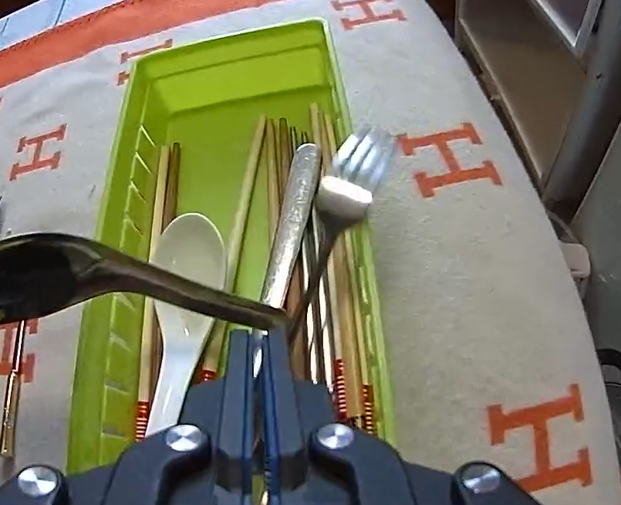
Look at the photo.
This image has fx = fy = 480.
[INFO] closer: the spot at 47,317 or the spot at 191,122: spot at 47,317
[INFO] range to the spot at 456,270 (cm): 21.3
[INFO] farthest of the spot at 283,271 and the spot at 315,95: spot at 315,95
